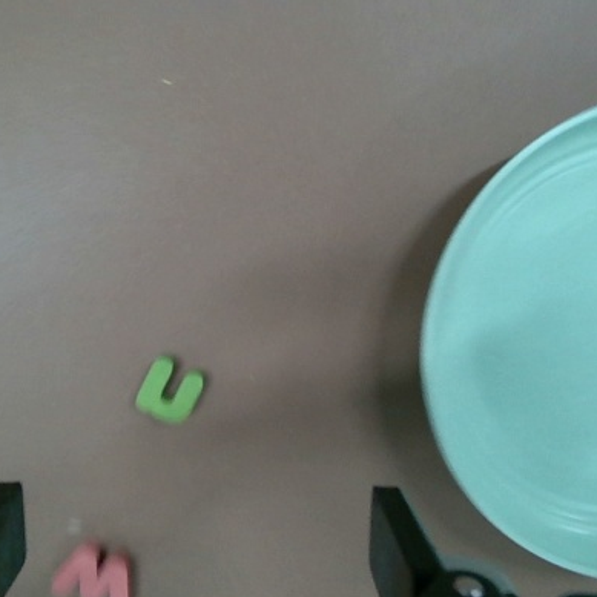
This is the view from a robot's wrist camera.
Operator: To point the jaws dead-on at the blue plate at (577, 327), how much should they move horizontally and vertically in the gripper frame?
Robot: To center the blue plate at (577, 327) on the tool axis, the gripper moves 15.5 cm right and 3.1 cm up.
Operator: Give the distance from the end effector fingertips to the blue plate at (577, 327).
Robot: The blue plate is located 18.1 cm from the end effector's fingertips.
